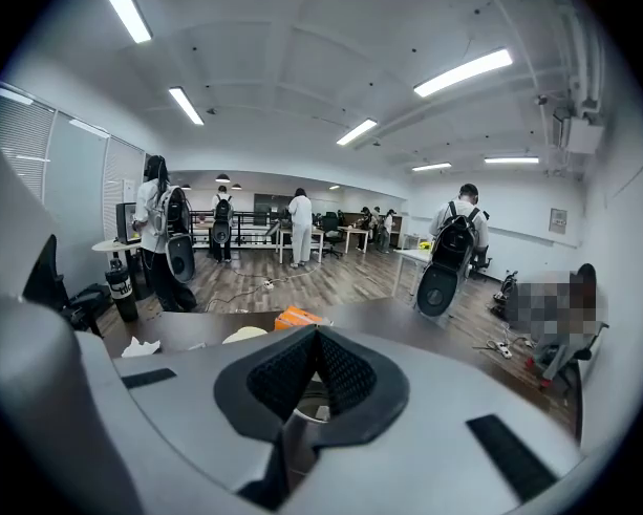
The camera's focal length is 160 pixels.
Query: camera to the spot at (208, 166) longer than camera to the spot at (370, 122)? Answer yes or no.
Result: yes
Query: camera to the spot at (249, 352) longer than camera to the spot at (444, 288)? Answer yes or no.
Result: no
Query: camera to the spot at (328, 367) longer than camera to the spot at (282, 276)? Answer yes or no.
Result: no
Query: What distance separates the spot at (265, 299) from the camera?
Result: approx. 6.3ft
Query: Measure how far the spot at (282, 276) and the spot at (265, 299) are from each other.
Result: approx. 2.4ft
